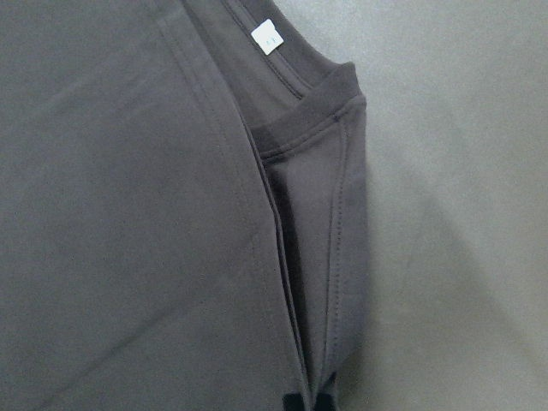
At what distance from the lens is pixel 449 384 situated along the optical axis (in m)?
0.195

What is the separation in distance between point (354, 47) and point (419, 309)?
146 mm

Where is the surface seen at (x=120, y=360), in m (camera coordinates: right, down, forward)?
(-0.088, 0.090, 0.226)

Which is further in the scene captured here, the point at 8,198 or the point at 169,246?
the point at 8,198

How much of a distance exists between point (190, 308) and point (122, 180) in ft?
0.301

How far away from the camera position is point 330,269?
0.655 ft

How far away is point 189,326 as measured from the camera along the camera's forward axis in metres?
0.218

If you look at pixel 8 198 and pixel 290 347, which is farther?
pixel 8 198

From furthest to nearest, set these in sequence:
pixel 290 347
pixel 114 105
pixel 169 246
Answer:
pixel 114 105, pixel 169 246, pixel 290 347

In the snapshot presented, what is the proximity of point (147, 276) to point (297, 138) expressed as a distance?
11.8 cm

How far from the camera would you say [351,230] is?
0.206 metres

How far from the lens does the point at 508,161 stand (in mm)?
201

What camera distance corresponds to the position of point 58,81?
0.269m

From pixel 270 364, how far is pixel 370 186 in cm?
10.6

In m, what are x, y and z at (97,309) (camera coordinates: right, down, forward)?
(-0.106, 0.063, 0.235)

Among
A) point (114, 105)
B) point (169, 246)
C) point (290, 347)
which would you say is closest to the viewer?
point (290, 347)

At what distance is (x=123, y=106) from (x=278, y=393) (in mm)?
195

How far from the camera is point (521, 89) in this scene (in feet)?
0.671

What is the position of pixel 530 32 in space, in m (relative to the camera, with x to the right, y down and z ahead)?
(0.134, -0.090, 0.207)

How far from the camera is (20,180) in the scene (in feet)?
0.852

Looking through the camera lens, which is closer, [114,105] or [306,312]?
[306,312]

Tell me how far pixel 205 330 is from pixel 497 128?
18.7 cm

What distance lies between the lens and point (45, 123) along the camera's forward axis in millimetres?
264
